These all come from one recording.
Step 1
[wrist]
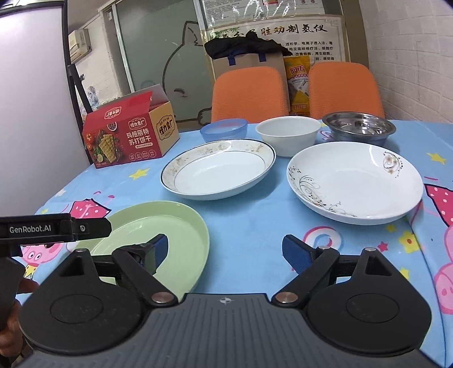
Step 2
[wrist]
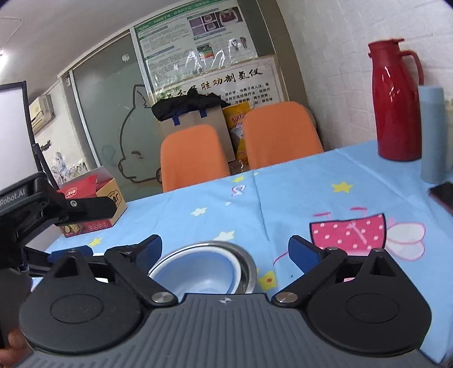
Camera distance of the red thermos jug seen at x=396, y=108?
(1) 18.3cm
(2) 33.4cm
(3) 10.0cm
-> 2
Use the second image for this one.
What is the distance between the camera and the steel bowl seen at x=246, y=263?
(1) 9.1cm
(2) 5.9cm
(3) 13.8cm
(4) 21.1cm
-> 4
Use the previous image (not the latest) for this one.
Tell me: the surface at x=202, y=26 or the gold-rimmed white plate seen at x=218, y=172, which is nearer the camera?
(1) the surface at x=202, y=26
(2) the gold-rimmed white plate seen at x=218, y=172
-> 2
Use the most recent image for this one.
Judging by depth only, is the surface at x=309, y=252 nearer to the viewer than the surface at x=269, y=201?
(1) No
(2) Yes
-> 2
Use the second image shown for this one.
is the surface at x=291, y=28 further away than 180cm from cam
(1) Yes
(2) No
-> 2
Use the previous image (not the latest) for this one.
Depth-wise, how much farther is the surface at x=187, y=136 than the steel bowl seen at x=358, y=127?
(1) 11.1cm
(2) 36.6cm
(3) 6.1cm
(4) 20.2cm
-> 4
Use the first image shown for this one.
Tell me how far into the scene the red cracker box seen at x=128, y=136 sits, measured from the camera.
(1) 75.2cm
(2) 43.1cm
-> 2
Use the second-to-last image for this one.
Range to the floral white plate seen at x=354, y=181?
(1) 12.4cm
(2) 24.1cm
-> 2
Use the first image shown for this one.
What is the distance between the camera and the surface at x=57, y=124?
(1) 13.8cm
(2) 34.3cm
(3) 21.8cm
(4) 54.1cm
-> 4
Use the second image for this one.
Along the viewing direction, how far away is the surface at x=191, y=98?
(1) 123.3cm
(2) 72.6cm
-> 1
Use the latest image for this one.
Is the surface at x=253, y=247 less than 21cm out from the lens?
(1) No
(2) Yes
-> 1
